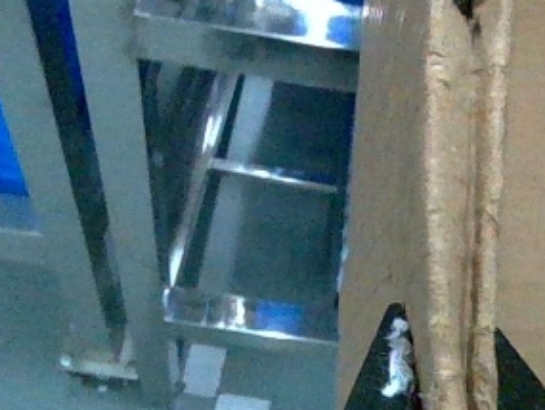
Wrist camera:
[request] please estimate depth for point (x=148, y=386)
a. 1599 millimeters
b. 946 millimeters
[reply] b.
[request] Which object lies further away from the lens, point (x=500, y=62) or point (x=245, y=56)?
a. point (x=500, y=62)
b. point (x=245, y=56)
[reply] b.
[request] At what distance from the camera does point (x=433, y=372) appear?
a. 121 millimeters
b. 45 millimeters
c. 198 millimeters
d. 74 millimeters
[reply] d.
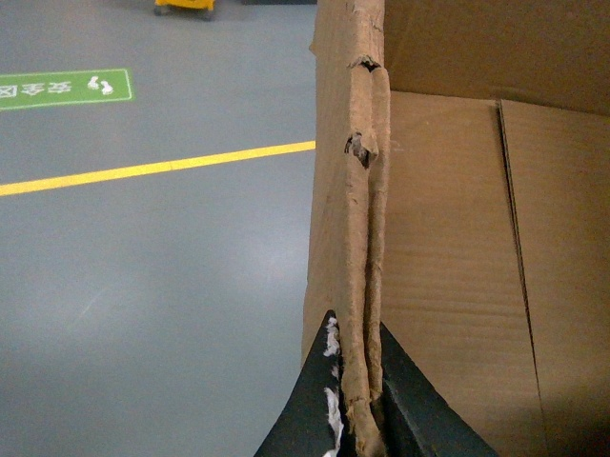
[request] please estimate depth for point (x=397, y=391)
a. 66 millimeters
b. 319 millimeters
c. 146 millimeters
[reply] a.
[request] Which object lies further away from the lens, point (x=528, y=416) or point (x=579, y=88)?
a. point (x=579, y=88)
b. point (x=528, y=416)
[reply] a.
[request] At what distance from the camera does point (x=70, y=81) appear?
a. 1044 millimeters
b. 1723 millimeters
[reply] b.
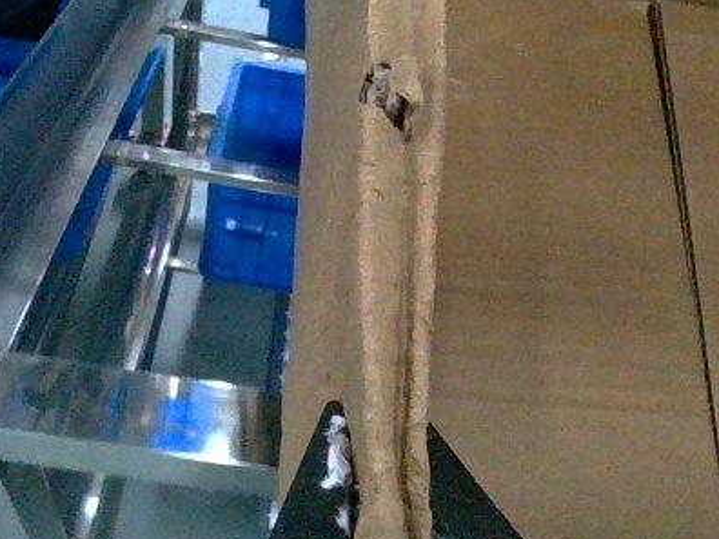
[request] please estimate depth for point (x=674, y=224)
a. 315 millimeters
b. 481 millimeters
[reply] a.
[request] Which object lies further away from the lens, point (x=393, y=496) or point (x=654, y=376)?
a. point (x=393, y=496)
b. point (x=654, y=376)
[reply] b.
[request] At what distance from the camera does point (x=641, y=4) appear?
a. 349 millimeters
b. 630 millimeters
[reply] a.
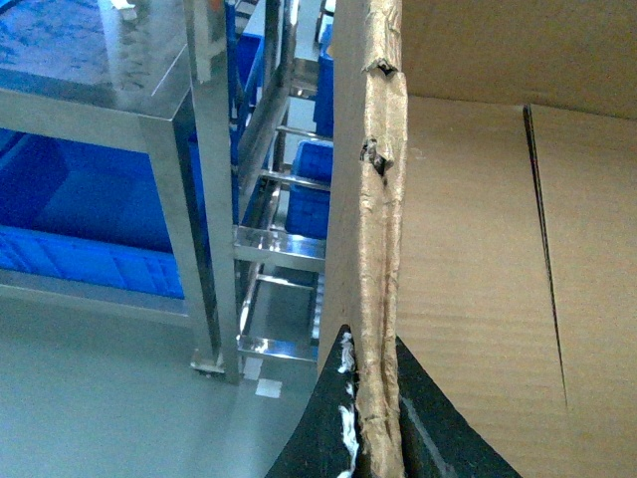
[request] please estimate depth for point (x=436, y=29)
a. 265 millimeters
b. 878 millimeters
c. 146 millimeters
d. 483 millimeters
[reply] a.
[request] Which object lies further away from the lens, point (x=56, y=66) or point (x=559, y=101)?
a. point (x=559, y=101)
b. point (x=56, y=66)
[reply] b.
[request] At what distance from the camera does point (x=76, y=272) appear?
a. 822 millimeters
b. 429 millimeters
[reply] a.
